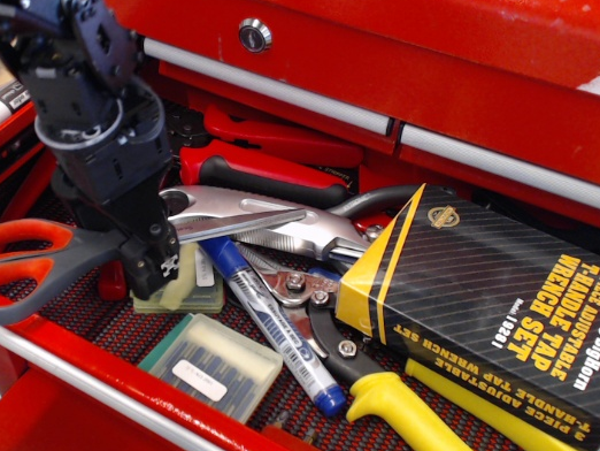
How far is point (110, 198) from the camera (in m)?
0.340
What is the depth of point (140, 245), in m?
0.339
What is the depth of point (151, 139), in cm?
33.4
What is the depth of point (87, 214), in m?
0.396
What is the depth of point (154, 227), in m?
0.329
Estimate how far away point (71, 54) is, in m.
0.287
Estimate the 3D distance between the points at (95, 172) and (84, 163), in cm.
0.8
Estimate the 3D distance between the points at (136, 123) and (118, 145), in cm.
1.3
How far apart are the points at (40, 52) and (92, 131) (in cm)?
3.9
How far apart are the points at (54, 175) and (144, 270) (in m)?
0.077
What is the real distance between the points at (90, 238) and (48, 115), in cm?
12.1
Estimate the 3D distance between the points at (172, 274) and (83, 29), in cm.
16.0
